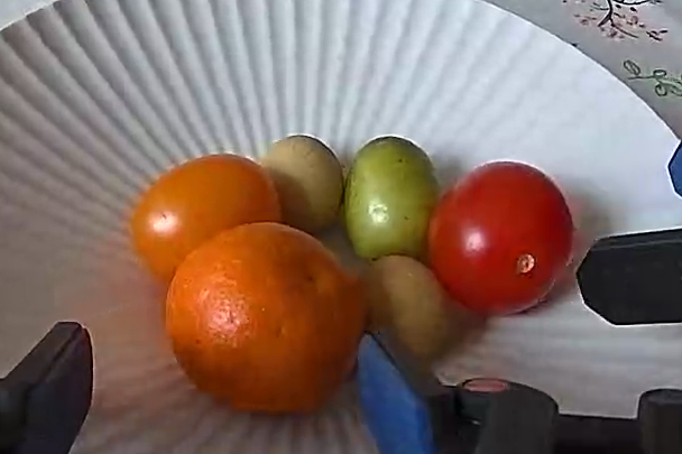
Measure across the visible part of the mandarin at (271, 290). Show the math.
Physical size ≈ 4.0 cm
Endpoints: (231, 407), (293, 227)
Apparent size = √((293 - 231)² + (407 - 227)²) = 190 px
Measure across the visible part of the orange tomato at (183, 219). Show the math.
Physical size ≈ 3.7 cm
Endpoints: (132, 249), (268, 171)
Apparent size = √((268 - 132)² + (249 - 171)²) = 157 px
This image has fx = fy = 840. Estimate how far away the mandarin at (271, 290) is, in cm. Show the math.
Distance from the camera = focal length × physical size / apparent size = 840 × 4.0 / 190 = 17.7 cm
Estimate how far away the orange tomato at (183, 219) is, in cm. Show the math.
Distance from the camera = focal length × physical size / apparent size = 840 × 3.7 / 157 = 19.8 cm
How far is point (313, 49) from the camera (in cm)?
25.5
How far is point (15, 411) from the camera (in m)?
0.10
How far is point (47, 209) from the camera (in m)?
0.20
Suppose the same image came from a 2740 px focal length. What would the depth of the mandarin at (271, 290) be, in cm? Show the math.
Distance from the camera = focal length × physical size / apparent size = 2740 × 4.0 / 190 = 57.7 cm
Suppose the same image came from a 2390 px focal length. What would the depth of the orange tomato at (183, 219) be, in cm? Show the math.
Distance from the camera = focal length × physical size / apparent size = 2390 × 3.7 / 157 = 56.3 cm
